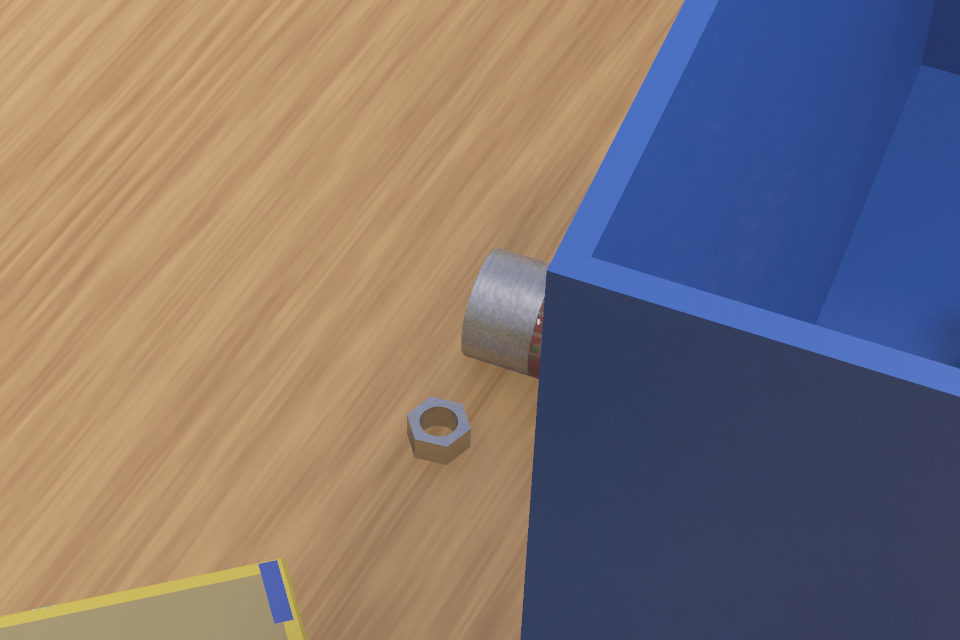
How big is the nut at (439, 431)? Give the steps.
Real size ≈ 1.5 cm
Endpoints: (439, 398), (439, 462)
Size in pixels = 462 - 398 = 64 px
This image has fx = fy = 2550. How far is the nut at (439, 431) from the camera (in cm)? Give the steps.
Depth = focal length × real size / size in pixels = 2550 × 1.5 / 64 = 59.8 cm
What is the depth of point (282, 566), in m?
0.460
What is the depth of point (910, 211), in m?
0.622
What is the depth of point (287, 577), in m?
0.458
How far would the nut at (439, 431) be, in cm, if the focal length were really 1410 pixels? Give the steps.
Depth = focal length × real size / size in pixels = 1410 × 1.5 / 64 = 33.0 cm
